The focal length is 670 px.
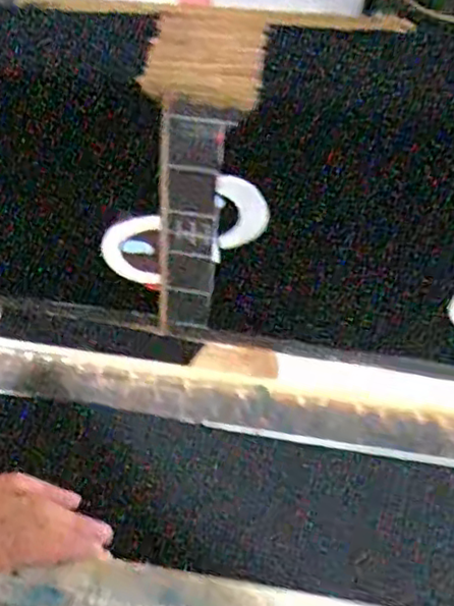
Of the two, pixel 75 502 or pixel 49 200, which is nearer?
pixel 75 502

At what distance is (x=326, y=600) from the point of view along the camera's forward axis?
0.41 metres

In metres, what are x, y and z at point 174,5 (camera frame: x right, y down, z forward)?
(-0.102, -0.574, 1.273)

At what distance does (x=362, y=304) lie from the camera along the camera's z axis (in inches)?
55.43

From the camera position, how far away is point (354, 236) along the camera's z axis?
1326 mm

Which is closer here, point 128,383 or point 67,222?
point 128,383

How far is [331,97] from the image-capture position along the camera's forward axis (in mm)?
1174

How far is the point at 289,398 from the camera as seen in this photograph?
0.54 metres

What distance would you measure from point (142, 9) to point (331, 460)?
3.579 feet

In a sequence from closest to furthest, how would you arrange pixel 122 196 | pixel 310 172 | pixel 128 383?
pixel 128 383
pixel 310 172
pixel 122 196

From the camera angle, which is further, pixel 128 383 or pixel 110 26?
pixel 110 26

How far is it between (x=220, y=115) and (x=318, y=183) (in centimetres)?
21.9

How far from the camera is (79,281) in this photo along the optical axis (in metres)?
1.50

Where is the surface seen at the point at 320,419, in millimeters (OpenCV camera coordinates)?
(69, 88, 525)

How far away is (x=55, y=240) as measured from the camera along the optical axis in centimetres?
147.0

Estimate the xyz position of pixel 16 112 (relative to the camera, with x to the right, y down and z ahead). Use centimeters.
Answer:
(-45.0, -40.8, 138.5)

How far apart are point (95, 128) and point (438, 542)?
1.07 metres

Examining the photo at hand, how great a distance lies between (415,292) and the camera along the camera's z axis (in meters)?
1.37

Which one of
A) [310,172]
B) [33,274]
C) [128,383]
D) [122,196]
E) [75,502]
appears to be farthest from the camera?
[33,274]

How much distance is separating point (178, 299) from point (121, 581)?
1.06m

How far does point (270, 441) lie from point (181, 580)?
139mm

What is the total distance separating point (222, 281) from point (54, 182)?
423 millimetres

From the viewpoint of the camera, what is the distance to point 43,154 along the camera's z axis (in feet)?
4.61
